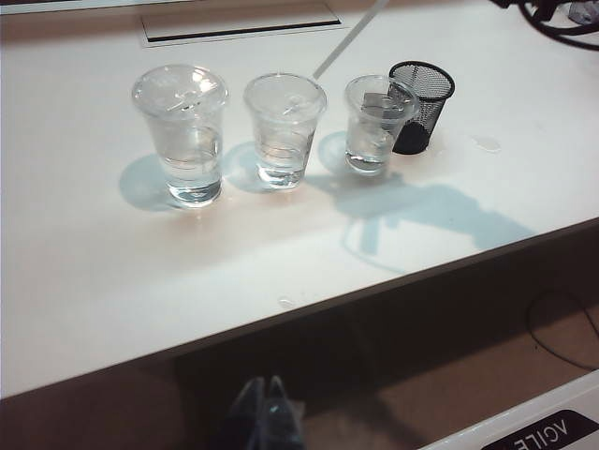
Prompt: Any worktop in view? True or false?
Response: True

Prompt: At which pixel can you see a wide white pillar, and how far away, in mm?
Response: Not found

